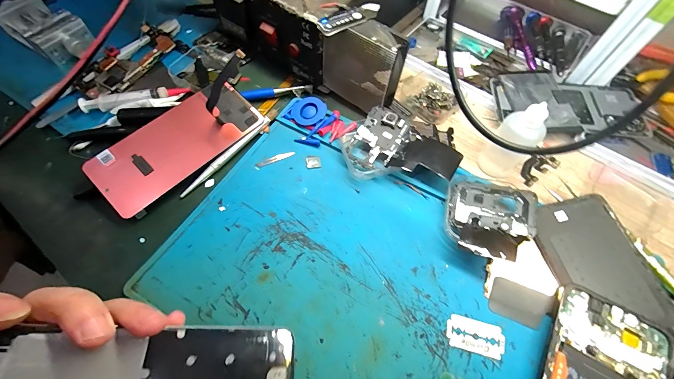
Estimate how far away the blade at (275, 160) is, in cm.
30.0
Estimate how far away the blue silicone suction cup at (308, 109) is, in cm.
32.0
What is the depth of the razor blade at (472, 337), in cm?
22.4
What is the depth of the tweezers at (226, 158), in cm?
29.7
